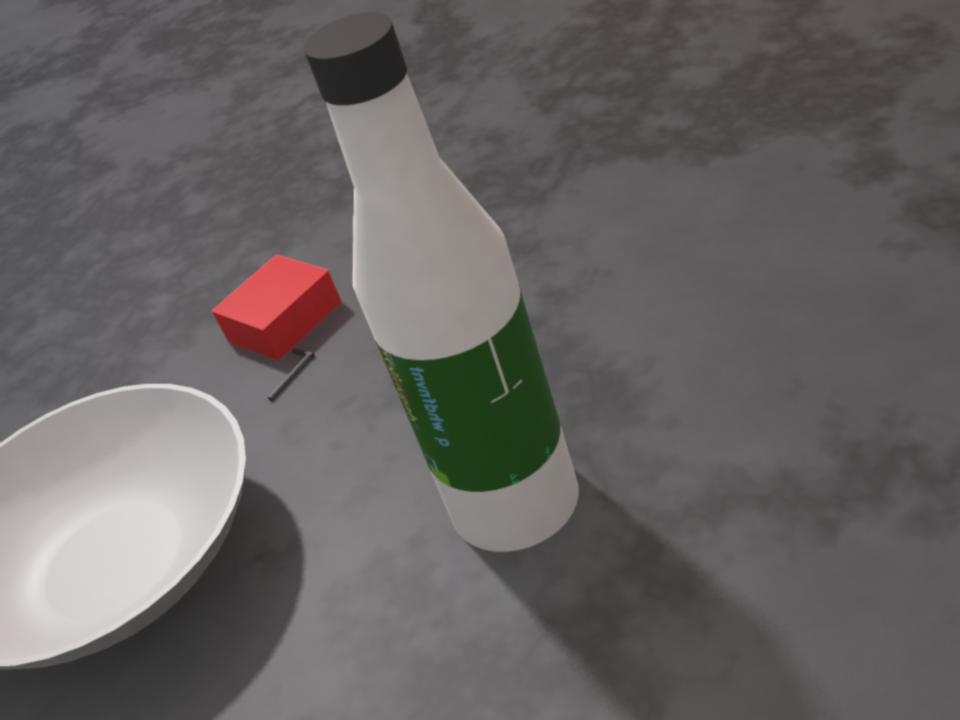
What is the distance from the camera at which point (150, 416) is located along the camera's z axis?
575mm

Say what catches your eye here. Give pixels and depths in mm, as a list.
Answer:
- block (277, 307): 626 mm
- bowl (110, 517): 562 mm

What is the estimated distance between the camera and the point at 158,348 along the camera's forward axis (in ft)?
2.195

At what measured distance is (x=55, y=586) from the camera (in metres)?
0.535

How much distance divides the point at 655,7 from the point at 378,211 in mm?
524

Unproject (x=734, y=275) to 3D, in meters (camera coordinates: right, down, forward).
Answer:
(0.133, -0.044, 0.583)

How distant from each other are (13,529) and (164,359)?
0.140m

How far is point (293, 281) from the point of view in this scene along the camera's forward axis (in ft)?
2.104

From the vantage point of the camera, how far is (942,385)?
49.2 cm

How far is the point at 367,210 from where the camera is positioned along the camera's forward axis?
15.29 inches

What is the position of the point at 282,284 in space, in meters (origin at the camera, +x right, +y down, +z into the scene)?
(-0.114, -0.044, 0.642)

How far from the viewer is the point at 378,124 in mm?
365

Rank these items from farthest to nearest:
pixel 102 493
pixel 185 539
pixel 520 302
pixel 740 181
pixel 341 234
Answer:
pixel 341 234 > pixel 740 181 > pixel 102 493 > pixel 185 539 > pixel 520 302

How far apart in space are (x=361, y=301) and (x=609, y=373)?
7.07 inches

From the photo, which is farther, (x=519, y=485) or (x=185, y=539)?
(x=185, y=539)

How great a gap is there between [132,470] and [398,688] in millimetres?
209

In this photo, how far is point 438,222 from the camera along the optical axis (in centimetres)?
38.7

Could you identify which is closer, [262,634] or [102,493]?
[262,634]
